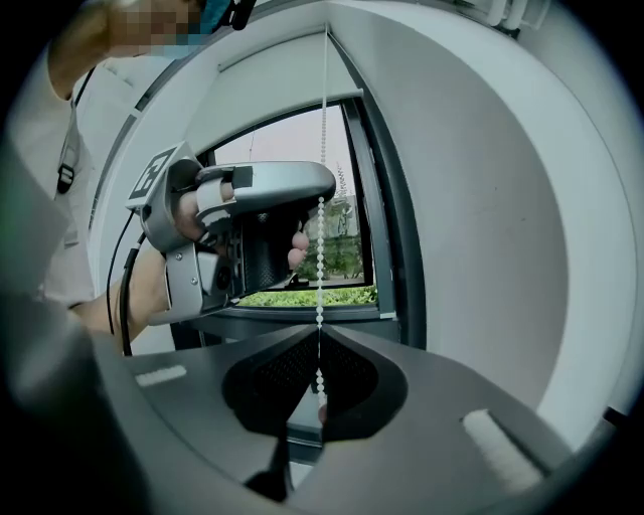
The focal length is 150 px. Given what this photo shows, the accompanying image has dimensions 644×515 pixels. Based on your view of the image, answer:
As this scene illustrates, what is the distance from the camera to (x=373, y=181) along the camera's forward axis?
1.028ft

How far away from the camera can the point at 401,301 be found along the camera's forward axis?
268 millimetres

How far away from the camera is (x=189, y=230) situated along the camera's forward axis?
98mm

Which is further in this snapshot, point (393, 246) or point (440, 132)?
point (393, 246)

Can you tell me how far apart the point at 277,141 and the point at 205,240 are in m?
0.619

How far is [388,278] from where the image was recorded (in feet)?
0.952

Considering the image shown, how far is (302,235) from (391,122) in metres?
0.332

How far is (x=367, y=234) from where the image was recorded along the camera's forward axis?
1.877ft

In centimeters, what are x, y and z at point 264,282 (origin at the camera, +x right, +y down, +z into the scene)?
(-5.7, 2.7, 13.9)

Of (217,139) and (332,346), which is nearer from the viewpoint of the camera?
(332,346)

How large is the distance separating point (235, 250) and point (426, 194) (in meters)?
0.267

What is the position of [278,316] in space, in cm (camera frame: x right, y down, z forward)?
(-10.7, 14.6, 33.5)

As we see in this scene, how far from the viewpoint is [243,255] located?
0.447 ft

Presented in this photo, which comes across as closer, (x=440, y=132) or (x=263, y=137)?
(x=440, y=132)

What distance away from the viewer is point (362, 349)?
70 millimetres

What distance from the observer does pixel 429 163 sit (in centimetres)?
17.0

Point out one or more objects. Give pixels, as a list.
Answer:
- roller blind (287, 86)

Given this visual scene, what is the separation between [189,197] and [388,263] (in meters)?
0.316
